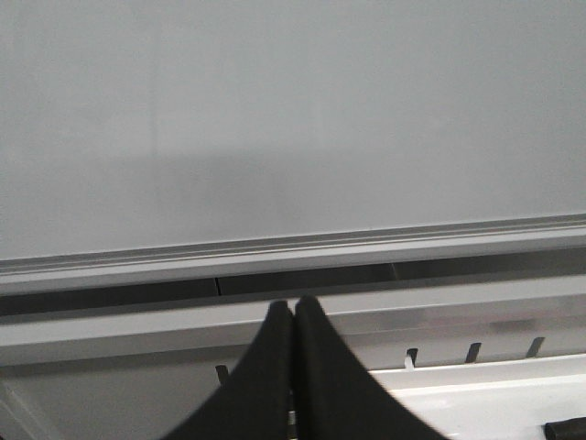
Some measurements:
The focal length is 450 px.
[request] Work out how far the spot at pixel (291, 27) is from the camera's viewpoint.
A: 5.3 centimetres
B: 17.1 centimetres
C: 30.8 centimetres
D: 9.5 centimetres
[reply] B
[request] What depth would a depth sensor at the camera report for the spot at pixel (390, 138)?
A: 20.3 centimetres
B: 43.9 centimetres
[reply] A
[request] Identify the one closer to the camera: the spot at pixel (349, 419) or the spot at pixel (540, 225).
A: the spot at pixel (540, 225)
B: the spot at pixel (349, 419)
[reply] B
[request] Please compare the spot at pixel (312, 52) and the spot at pixel (77, 221) and say which is nearer to the camera.
A: the spot at pixel (312, 52)
B: the spot at pixel (77, 221)
[reply] A
[request] distance camera the spot at pixel (501, 117)
A: 42.8 centimetres
B: 20.0 centimetres
[reply] B
[request] Give an estimate of the distance between the spot at pixel (312, 52) and the spot at pixel (540, 225).
A: 15.3 centimetres
B: 28.5 centimetres
[reply] A
